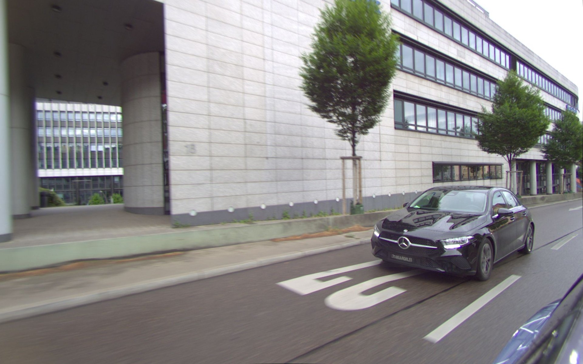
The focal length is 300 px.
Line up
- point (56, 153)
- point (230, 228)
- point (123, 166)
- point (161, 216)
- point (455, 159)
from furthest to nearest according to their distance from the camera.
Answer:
1. point (56, 153)
2. point (455, 159)
3. point (123, 166)
4. point (161, 216)
5. point (230, 228)

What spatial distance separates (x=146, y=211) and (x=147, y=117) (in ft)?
14.1

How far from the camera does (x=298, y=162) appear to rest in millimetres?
13864

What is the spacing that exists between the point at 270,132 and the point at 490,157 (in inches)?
936

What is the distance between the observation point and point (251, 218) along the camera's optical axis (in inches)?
479

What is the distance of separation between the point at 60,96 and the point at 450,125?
2915 cm

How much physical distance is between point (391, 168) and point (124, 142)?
14.9 metres

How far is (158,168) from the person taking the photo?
559 inches

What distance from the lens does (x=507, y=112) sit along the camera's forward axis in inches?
735

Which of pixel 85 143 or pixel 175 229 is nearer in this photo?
pixel 175 229

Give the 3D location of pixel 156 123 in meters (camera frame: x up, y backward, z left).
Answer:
(2.48, -14.22, 6.17)

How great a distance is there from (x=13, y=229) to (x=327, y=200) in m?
12.1

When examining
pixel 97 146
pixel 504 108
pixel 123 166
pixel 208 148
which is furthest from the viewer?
pixel 97 146

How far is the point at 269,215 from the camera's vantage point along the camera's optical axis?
12811 millimetres

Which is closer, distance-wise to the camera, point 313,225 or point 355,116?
point 313,225

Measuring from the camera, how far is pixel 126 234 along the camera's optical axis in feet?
29.9

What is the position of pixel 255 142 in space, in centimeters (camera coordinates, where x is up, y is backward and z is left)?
(145, -1247, 134)

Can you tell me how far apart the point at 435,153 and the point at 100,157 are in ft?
252

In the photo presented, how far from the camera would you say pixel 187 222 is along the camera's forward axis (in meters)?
10.7

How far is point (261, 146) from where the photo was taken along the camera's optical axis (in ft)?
41.6

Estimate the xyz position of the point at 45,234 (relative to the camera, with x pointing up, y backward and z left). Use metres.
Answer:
(-1.64, -9.24, 7.41)

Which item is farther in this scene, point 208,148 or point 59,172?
point 59,172

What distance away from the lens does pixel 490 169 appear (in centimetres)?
2771
